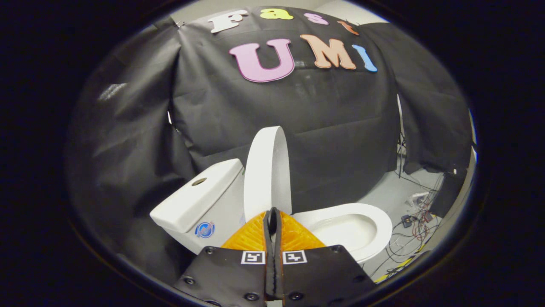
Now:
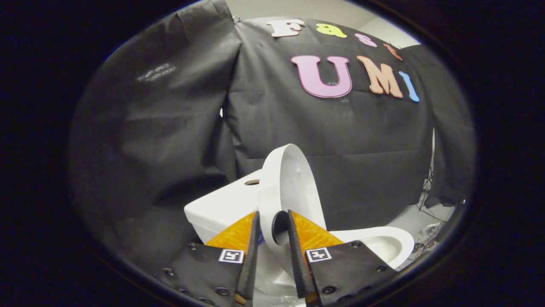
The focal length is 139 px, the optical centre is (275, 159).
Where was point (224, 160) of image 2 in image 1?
[180, 164]
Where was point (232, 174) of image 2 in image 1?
[191, 174]
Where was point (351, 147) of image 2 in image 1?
[302, 126]
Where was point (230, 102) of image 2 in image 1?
[175, 107]
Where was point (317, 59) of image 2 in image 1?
[256, 45]
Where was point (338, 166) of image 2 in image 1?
[292, 147]
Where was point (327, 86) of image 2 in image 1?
[268, 70]
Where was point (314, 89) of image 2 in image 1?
[254, 76]
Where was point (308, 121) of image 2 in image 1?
[252, 109]
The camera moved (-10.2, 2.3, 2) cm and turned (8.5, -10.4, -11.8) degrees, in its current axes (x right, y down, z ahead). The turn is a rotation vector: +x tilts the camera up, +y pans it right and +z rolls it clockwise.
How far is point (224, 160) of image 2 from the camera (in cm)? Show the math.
Match in image 1: (180, 164)
Lens distortion: too large to triangulate
Depth ≈ 52.3 cm
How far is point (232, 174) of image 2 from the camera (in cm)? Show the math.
Match in image 1: (191, 174)
Lens distortion: too large to triangulate
Depth ≈ 56.0 cm
